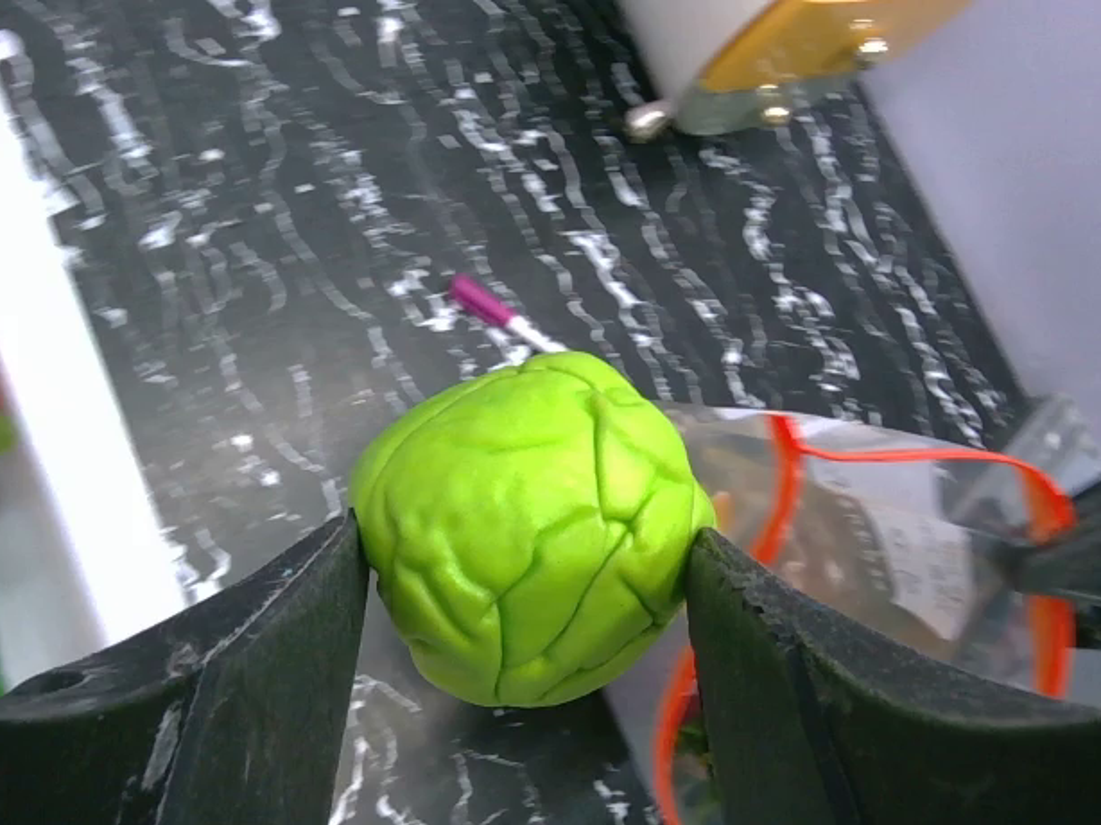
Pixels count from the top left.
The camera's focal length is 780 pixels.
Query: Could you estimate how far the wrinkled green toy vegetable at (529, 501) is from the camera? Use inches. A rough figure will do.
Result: I'd estimate 5 in.
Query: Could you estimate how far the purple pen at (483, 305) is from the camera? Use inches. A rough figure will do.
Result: I'd estimate 18 in.
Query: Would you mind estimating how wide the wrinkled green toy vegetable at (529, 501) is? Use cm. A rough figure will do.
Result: 6 cm
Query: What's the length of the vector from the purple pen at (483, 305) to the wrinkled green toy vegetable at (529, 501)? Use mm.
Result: roughly 341 mm
